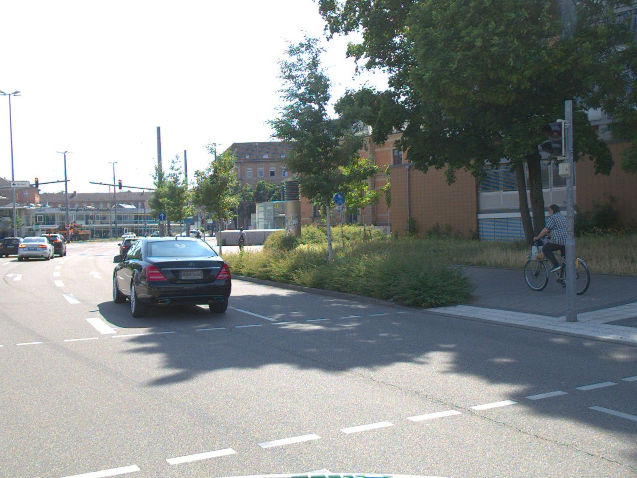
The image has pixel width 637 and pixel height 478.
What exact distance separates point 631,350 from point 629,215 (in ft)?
82.4

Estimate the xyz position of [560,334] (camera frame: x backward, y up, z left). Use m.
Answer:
(-9.62, -1.35, -3.60)

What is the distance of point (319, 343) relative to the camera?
30.0ft

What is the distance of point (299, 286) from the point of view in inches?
721

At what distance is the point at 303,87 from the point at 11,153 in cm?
5125

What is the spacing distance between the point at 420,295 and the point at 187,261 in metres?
4.85

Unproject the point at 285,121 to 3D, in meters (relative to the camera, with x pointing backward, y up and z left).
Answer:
(-17.15, 3.00, 0.88)

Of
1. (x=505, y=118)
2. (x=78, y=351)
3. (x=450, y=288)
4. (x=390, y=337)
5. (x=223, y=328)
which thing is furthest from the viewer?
(x=505, y=118)

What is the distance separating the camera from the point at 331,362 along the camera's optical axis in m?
7.77

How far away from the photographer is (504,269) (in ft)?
63.3

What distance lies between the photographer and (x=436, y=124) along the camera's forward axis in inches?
961

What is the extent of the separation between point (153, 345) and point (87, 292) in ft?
33.3

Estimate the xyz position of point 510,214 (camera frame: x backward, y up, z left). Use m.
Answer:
(-35.53, 1.29, -10.57)

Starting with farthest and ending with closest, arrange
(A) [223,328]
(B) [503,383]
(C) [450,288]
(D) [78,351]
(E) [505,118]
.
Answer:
(E) [505,118], (C) [450,288], (A) [223,328], (D) [78,351], (B) [503,383]

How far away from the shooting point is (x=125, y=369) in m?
7.49

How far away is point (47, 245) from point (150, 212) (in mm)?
10426

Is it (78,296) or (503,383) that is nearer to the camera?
(503,383)

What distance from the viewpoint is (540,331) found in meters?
9.99

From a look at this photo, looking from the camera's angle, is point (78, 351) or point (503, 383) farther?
point (78, 351)

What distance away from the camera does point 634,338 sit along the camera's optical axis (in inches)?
359

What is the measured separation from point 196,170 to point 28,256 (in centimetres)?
1830

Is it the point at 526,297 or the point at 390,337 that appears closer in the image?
the point at 390,337

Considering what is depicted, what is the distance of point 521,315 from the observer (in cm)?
1150
